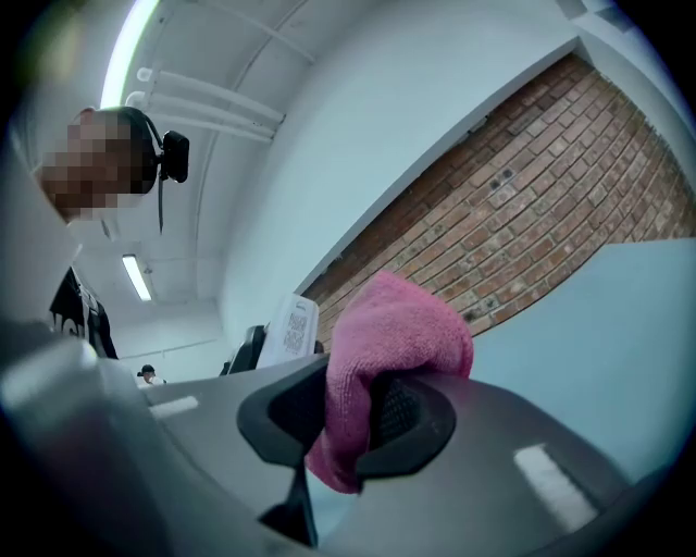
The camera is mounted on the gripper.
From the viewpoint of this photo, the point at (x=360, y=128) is 64.4 cm away.
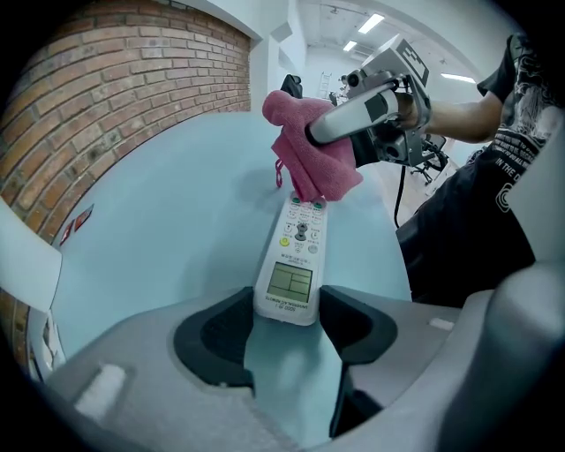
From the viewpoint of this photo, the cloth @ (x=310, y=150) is 11.0 cm away.
